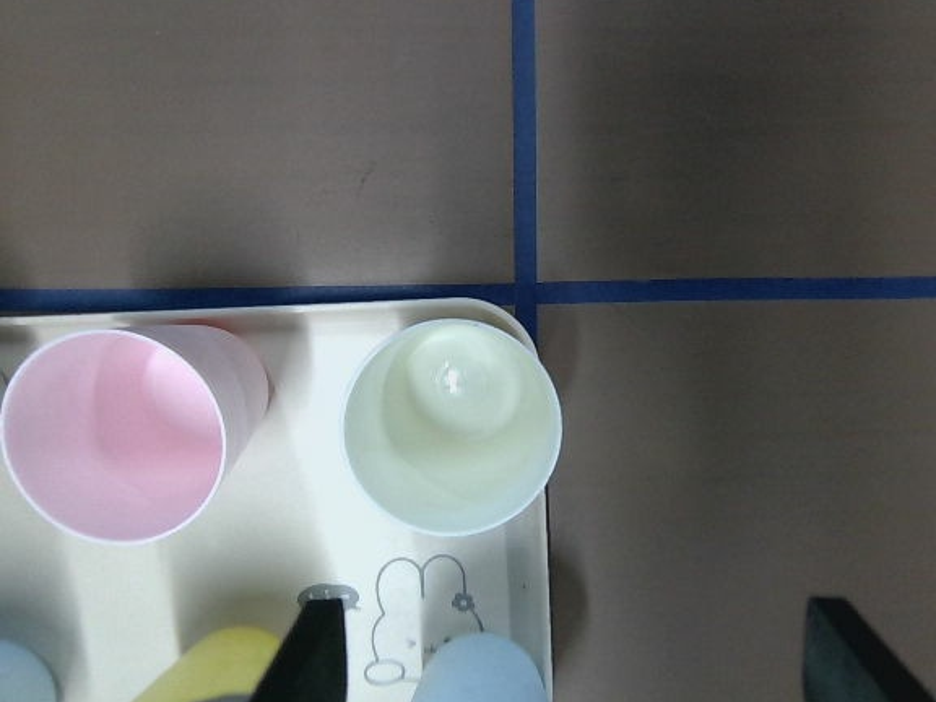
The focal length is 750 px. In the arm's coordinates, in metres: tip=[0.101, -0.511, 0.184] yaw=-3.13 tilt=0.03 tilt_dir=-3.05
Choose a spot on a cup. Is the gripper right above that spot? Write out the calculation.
Cup: pixel (452, 423)
Where the gripper would land: (551, 471)
Gap right in the image ≈ -0.040 m
Gap up in the image ≈ 0.001 m
Image right, in the arm's axes = (cos(yaw), sin(yaw)) = (cos(-3.13), sin(-3.13)) = (-1.000, -0.012)
Image up, in the arm's axes = (-sin(yaw), cos(yaw)) = (0.012, -1.000)
Move = gap right × image right + gap up × image up = -0.040 × (-1.000, -0.012) + 0.001 × (0.012, -1.000) = (0.040, -0.001) m
New position = tip + move = (0.101, -0.511) + (0.040, -0.001) = (0.141, -0.512) m
Distance to move = √(0.040² + (-0.001)²) = 0.040 m
Lined up (within 0.02 m)? 0.040 ≥ 0.02, so no
